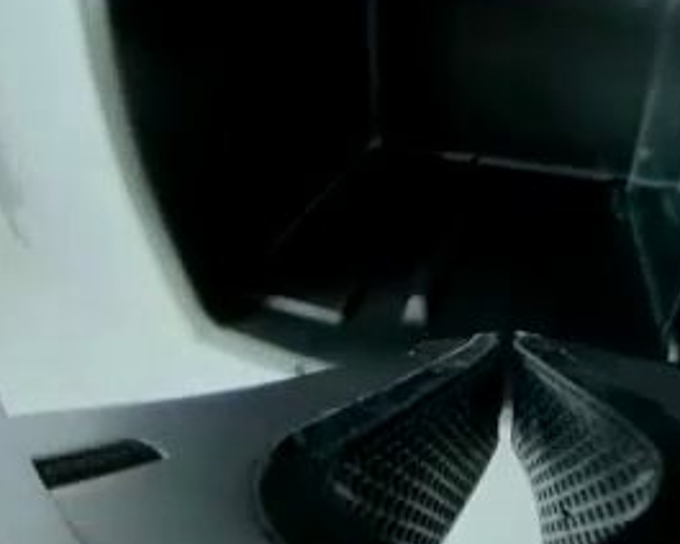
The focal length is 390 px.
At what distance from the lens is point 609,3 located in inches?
9.75

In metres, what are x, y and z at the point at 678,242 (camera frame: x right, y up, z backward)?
(0.323, 0.005, -0.290)

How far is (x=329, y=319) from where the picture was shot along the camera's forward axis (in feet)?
1.06

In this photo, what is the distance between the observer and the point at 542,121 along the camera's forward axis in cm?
36.4

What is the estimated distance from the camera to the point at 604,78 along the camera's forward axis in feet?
0.98

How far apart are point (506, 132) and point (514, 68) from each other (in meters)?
0.08

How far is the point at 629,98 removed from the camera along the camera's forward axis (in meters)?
0.30

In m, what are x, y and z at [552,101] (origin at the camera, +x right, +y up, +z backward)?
(0.221, 0.177, -0.344)

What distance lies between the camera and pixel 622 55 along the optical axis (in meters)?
0.27

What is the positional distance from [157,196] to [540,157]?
1.241ft

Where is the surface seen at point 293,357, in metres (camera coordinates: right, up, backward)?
(-0.034, -0.062, -0.309)

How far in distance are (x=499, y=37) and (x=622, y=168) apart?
0.21 meters

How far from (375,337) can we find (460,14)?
0.32 metres

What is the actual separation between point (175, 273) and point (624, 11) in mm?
455

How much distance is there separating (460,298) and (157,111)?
0.25m

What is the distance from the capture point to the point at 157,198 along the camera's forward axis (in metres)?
0.26

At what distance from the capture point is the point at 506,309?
11.66 inches

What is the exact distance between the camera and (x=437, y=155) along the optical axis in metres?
0.45
